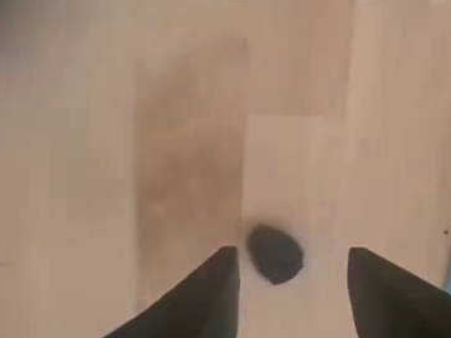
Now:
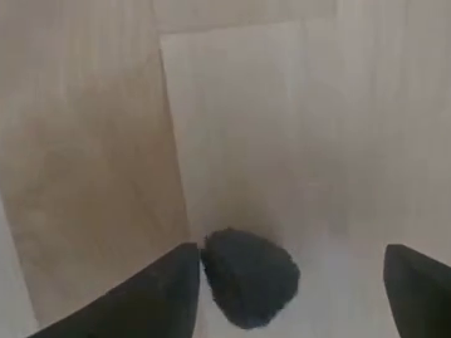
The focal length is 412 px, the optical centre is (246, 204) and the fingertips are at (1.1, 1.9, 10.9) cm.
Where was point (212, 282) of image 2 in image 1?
[252, 253]
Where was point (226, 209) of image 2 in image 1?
[266, 215]
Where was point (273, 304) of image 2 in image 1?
[287, 273]
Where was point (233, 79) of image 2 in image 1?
[283, 145]
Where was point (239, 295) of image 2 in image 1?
[272, 263]
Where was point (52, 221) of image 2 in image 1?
[164, 211]
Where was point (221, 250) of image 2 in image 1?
[259, 236]
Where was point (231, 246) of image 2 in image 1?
[266, 235]
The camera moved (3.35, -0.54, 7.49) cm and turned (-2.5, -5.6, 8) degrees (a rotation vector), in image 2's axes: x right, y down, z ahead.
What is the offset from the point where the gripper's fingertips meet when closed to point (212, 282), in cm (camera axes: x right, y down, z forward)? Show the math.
Match in image 1: (252, 253)
Lens distortion: small
Without the rotation = (252, 253) rotated by (2.5, 5.6, -8) degrees = (298, 231)
Parallax in x = 298 − 212 = 86 px
Pixels from centre = 298 − 246 = 52 px
Depth = (focal length × move right − pixels from centre × move ahead) / parallax = (412 × 3.35 − 52 × 7.49) / 86 = (1380.2 − 389.48) / 86 = 990.72 / 86 = 11.5 cm
Right of the camera = (x − centre x) × depth / focal length = (212 − 246) × 11.5 / 412 = -0.9 cm
Down from the camera = (y − centre y) × depth / focal length = (282 − 204) × 11.5 / 412 = 2.2 cm
Offset = (right, down, depth) − fingertips = (-0.9, 2.2, 11.5) − (1.1, 1.9, 10.9) = (-2.0, 0.3, 0.6) cm
Between the fingers? yes
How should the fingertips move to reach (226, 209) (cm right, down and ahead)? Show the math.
Match in image 1: (266, 215)
Lens distortion: small
Without the rotation = (266, 215) rotated by (2.5, 5.6, -8) degrees = (307, 191)
Parallax in x = 307 − 226 = 81 px
Pixels from centre = 307 − 246 = 61 px
Depth = (focal length × move right − pixels from centre × move ahead) / parallax = (412 × 3.35 − 61 × 7.49) / 81 = (1380.2 − 456.89) / 81 = 923.31 / 81 = 11.4 cm
Right of the camera = (x − centre x) × depth / focal length = (226 − 246) × 11.4 / 412 = -0.6 cm
Down from the camera = (y − centre y) × depth / focal length = (209 − 204) × 11.4 / 412 = 0.1 cm
Offset = (right, down, depth) − fingertips = (-0.6, 0.1, 11.4) − (1.1, 1.9, 10.9) = (-1.7, -1.8, 0.5) cm
Between the fingers? maybe
